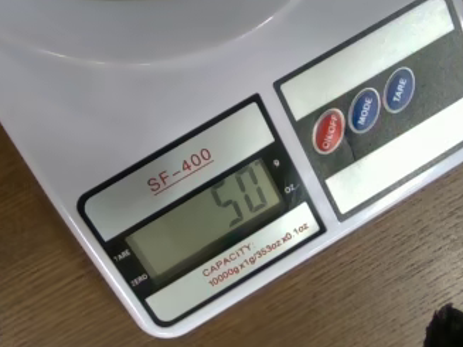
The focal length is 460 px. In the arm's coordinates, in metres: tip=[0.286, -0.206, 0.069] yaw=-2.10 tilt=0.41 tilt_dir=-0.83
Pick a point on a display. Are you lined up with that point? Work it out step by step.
Display: pixel (228, 208)
Spot straight below the gripper: (193, 253)
Gap right in the image: about 0.012 m
Gap up in the image: about 0.015 m
Image right, in the arm's axes = (cos(yaw), sin(yaw)) = (cos(-2.10), sin(-2.10)) = (-0.505, -0.863)
Image up, in the arm's axes = (-sin(yaw), cos(yaw)) = (0.863, -0.505)
Move = gap right * image right + gap up * image up = 0.012 * (-0.505, -0.863) + 0.015 * (0.863, -0.505) = (0.007, -0.018) m
Target = tip + move = (0.286, -0.206) + (0.007, -0.018) = (0.293, -0.224) m
Length of the move = sqrt(0.007^2 + (-0.018)^2) = 0.019 m
Lined up (within 0.02 m)? 0.019 < 0.02, so yes
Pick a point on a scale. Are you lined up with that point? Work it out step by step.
Scale: pixel (232, 108)
Spot straight below the gripper: (193, 253)
Gap right in the image: about 0.011 m
Gap up in the image: about 0.048 m
Image right, in the arm's axes = (cos(yaw), sin(yaw)) = (cos(-2.10), sin(-2.10)) = (-0.505, -0.863)
Image up, in the arm's axes = (-sin(yaw), cos(yaw)) = (0.863, -0.505)
Move = gap right * image right + gap up * image up = 0.011 * (-0.505, -0.863) + 0.048 * (0.863, -0.505) = (0.036, -0.034) m
Target = tip + move = (0.286, -0.206) + (0.036, -0.034) = (0.322, -0.240) m
Length of the move = sqrt(0.036^2 + (-0.034)^2) = 0.050 m
Lined up (within 0.02 m)? 0.050 >= 0.02, so no
